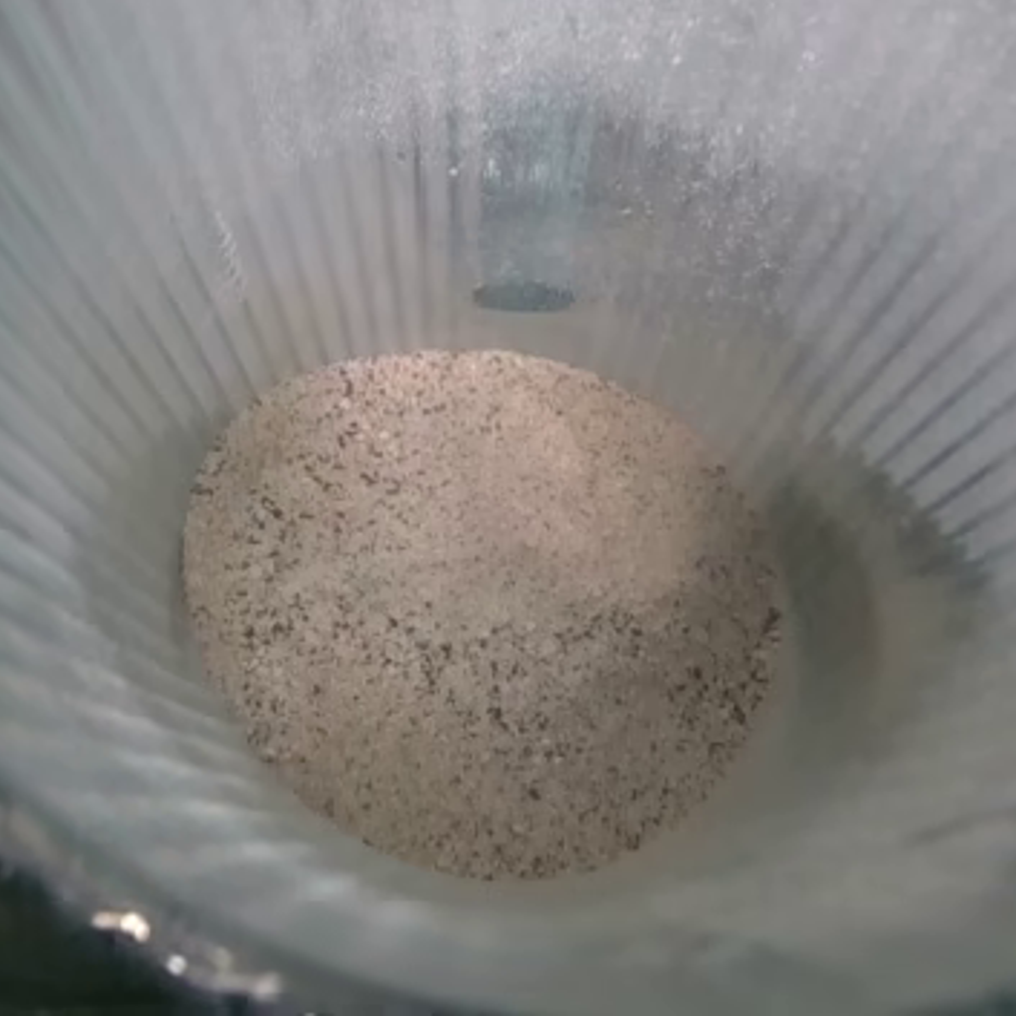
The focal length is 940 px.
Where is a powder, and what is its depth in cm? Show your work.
Pixel: (479, 579)
Edge pixels: (191, 614), (778, 614)
Span in the image = 778 - 191 = 587 px
Real span: about 8.4 cm
Depth = focal length * real span / span in the image = 940 * 8.4 / 587 = 13.5 cm
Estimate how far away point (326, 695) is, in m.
0.130
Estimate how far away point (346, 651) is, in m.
0.132
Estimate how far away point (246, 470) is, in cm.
14.1
